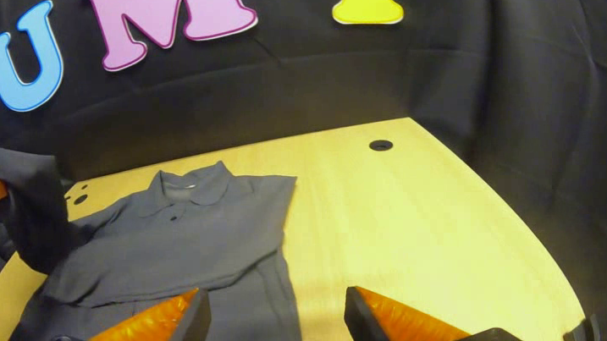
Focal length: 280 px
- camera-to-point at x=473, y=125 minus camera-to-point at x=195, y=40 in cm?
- 17.7cm.
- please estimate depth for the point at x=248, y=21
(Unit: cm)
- 46.3cm.
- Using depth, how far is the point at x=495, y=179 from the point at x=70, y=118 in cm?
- 115.9cm.
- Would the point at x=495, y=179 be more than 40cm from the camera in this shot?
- Yes.
